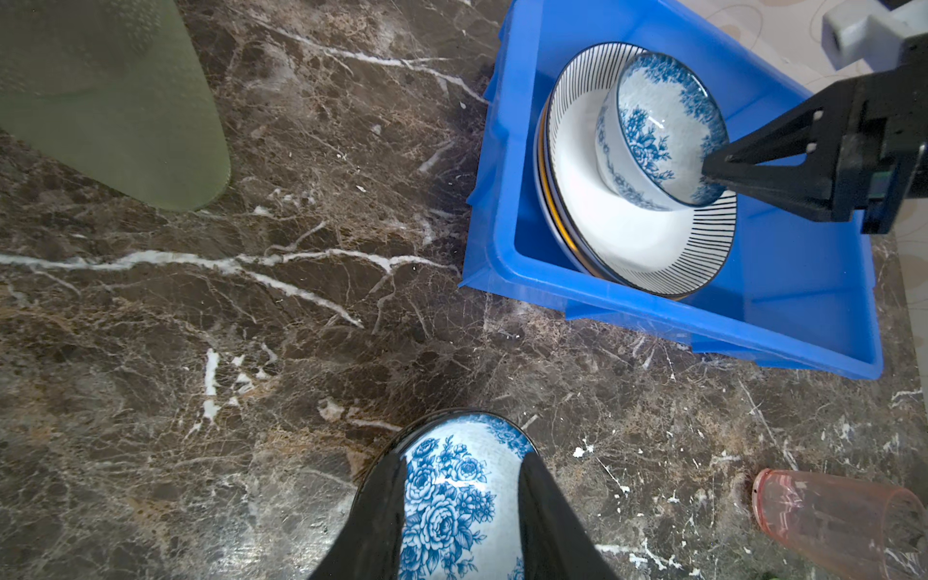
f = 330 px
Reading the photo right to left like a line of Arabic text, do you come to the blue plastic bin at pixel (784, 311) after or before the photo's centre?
Before
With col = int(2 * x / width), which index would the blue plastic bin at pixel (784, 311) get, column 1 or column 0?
Column 1
